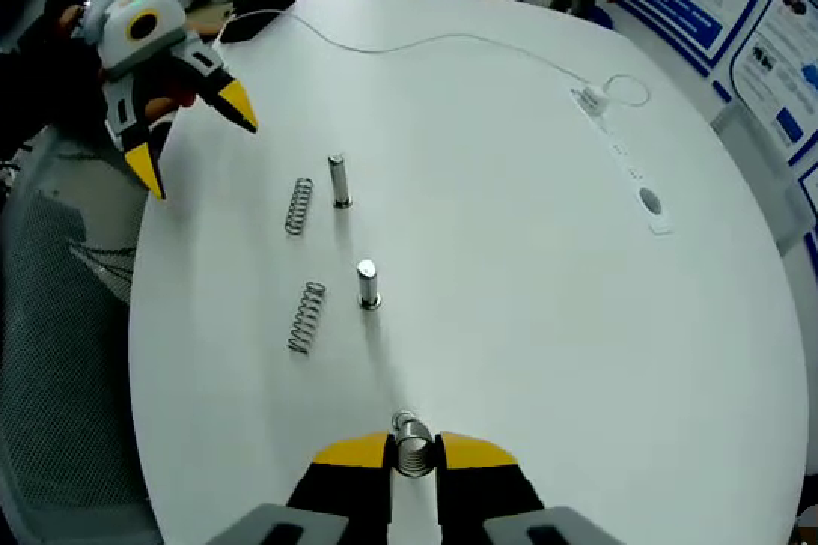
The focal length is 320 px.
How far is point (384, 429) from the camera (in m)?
0.204
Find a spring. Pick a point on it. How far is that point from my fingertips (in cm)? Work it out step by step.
Where the fingertips would meet: at (425, 429), depth ~ 12.5 cm
Spring: at (314, 292), depth ~ 23.1 cm
Forward = object depth - fingertip depth = 23.1 - 12.5 = 10.6 cm
Right of the fingertips ~ -8.1 cm
Down from the fingertips ~ -5.5 cm
Distance = sqrt(forward**2 + right**2 + down**2) = sqrt(10.6**2 + (-8.1)**2 + (-5.5)**2) = 14.4 cm
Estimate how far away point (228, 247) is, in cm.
23.9
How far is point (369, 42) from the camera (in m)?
0.377
